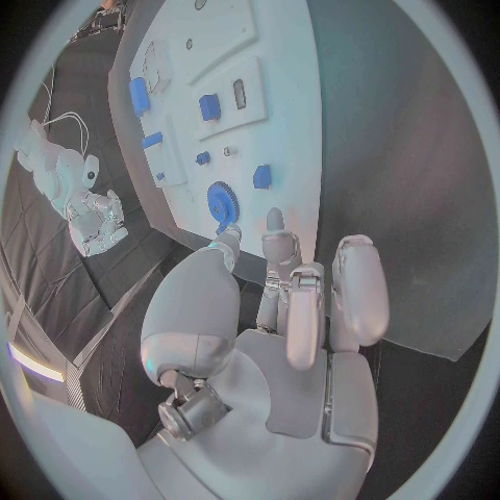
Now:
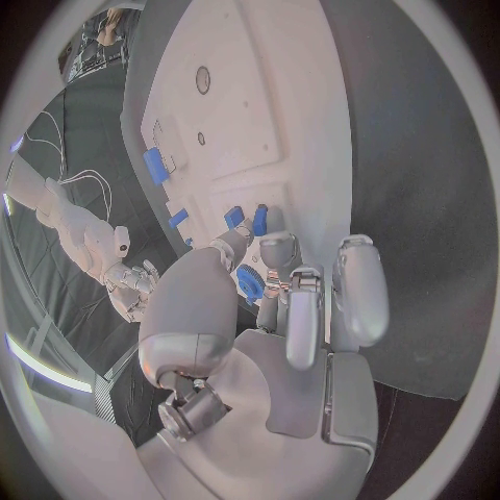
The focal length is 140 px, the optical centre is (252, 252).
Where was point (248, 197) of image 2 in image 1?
[224, 83]
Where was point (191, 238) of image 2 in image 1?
[163, 171]
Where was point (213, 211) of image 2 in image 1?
[188, 124]
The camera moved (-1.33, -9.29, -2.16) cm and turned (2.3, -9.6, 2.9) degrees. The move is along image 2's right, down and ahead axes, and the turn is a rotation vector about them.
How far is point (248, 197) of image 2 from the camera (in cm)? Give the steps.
In image 1: (224, 83)
Lens distortion: too large to triangulate
Estimated depth ≈ 13.8 cm
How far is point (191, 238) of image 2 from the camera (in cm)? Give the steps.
In image 1: (163, 171)
Lens distortion: too large to triangulate
Estimated depth ≈ 30.9 cm
